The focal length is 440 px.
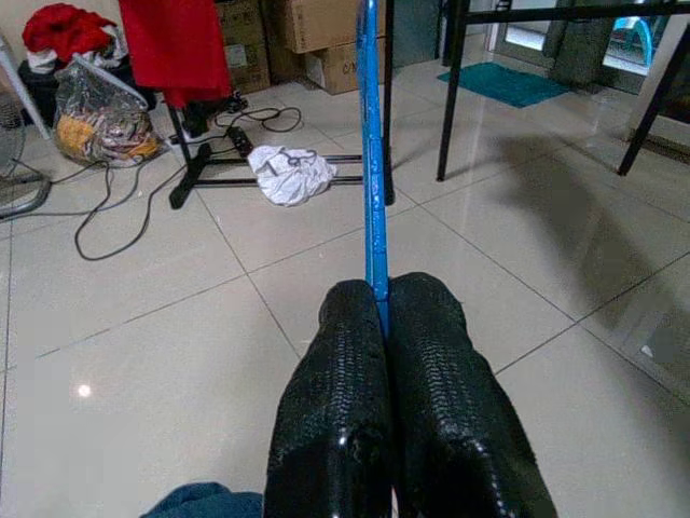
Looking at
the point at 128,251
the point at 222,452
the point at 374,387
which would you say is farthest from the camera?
the point at 128,251

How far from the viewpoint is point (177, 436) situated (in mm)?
780

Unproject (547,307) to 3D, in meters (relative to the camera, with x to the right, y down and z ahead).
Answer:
(0.432, 0.113, 0.926)

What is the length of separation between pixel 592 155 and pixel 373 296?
4.868ft

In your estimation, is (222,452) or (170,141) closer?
(222,452)

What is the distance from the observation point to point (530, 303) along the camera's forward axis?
0.936m

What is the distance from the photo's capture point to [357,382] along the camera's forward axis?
6.0 centimetres

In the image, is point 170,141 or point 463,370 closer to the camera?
point 463,370

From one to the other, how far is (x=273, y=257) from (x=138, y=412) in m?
0.453

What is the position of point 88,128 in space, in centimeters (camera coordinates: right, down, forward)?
(-86.0, -42.1, 145.8)

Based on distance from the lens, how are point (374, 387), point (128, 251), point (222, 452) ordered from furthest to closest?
point (128, 251) > point (222, 452) > point (374, 387)

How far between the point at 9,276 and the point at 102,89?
733 mm

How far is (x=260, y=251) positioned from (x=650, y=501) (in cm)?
89.8

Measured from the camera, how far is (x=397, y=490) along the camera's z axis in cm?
6.2

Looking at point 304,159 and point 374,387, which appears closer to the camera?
point 374,387

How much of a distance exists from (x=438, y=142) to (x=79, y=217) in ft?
3.752

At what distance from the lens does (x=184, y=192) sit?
4.306 feet

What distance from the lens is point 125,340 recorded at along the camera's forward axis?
3.092 ft

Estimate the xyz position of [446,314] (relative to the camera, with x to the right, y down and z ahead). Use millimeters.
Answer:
(18, 11, 76)

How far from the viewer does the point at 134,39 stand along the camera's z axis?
3.613 feet

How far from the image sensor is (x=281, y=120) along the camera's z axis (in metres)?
1.641

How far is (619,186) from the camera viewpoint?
3.955ft

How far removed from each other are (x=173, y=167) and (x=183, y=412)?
917 millimetres
